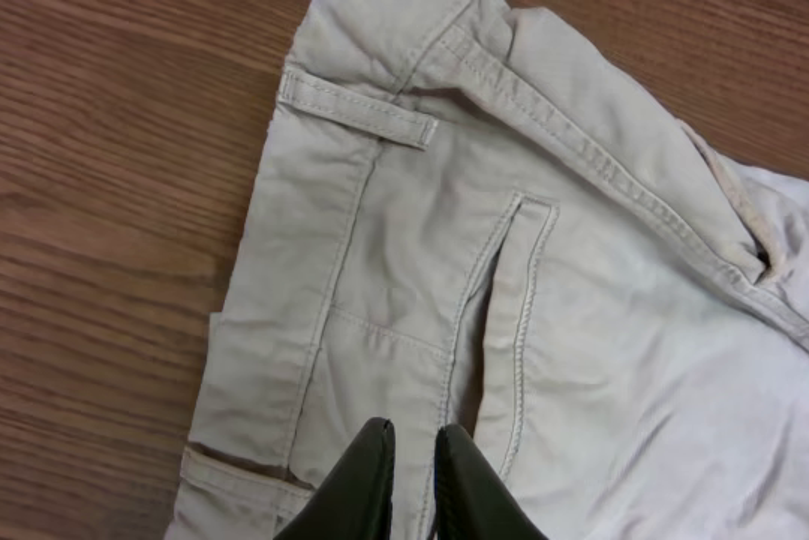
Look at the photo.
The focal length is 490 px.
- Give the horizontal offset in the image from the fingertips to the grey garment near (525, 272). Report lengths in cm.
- Something like 4.1 centimetres to the right.
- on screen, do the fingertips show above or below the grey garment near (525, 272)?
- In the frame, the fingertips are below the grey garment near (525, 272).
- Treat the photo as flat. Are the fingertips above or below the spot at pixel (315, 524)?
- In the photo, the fingertips are above the spot at pixel (315, 524).
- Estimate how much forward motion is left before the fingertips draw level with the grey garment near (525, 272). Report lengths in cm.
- Approx. 9.6 centimetres.
